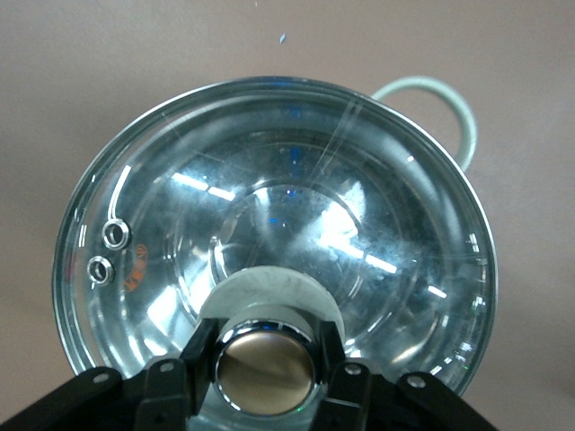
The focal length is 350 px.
Point (1,190) lies at a distance from the brass knob seen at (267,370) of about 339 mm.
From where the picture was taken, the brass knob seen at (267,370) is about 137 mm away.
The distance between the lens and point (299,322) is 142 mm.
Point (181,170) and point (535,241) sit about 323 mm from each other.
The distance from the camera to point (522,35) is 292 mm.
Point (535,241) has a depth from the camera of 325 mm.
From where the picture was taken, point (228,147) is about 194 mm away.
Point (181,170) is at a depth of 195 mm.
